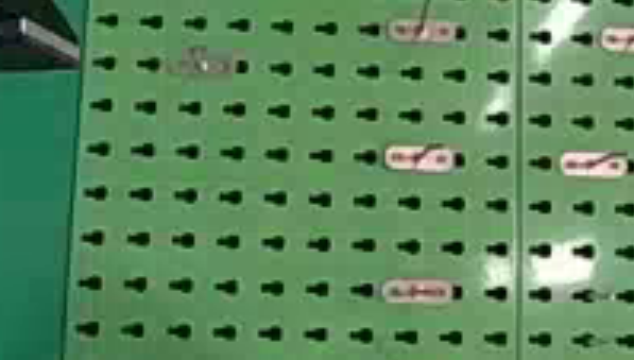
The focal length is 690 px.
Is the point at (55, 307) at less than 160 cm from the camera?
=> Yep
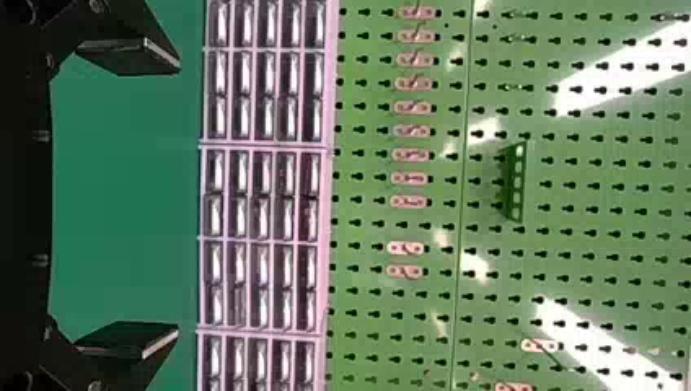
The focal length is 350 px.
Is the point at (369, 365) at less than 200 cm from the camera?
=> Yep
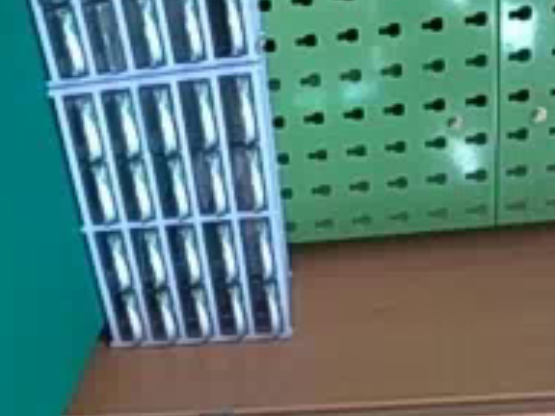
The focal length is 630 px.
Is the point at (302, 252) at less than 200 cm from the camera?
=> Yep
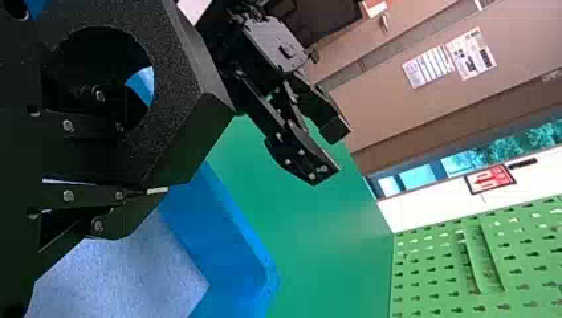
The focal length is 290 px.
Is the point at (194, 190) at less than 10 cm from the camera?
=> Nope
